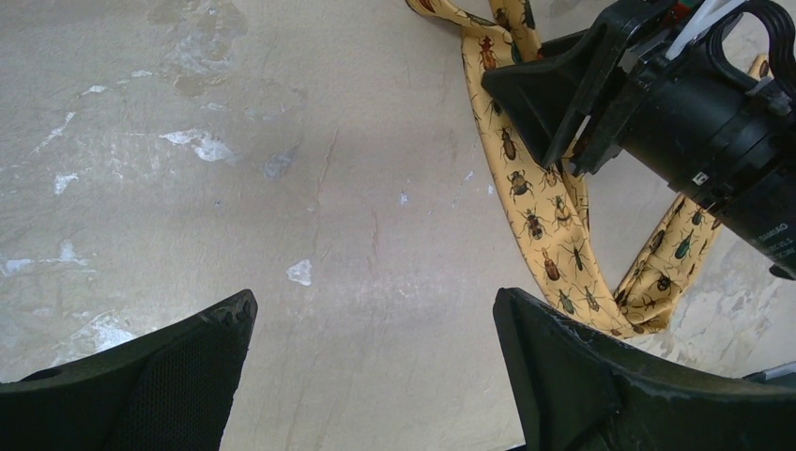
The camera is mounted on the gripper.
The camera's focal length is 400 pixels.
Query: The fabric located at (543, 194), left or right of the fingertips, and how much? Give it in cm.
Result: right by 11.3 centimetres
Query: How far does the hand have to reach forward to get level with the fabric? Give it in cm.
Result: 14.4 centimetres
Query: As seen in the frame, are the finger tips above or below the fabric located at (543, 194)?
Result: below
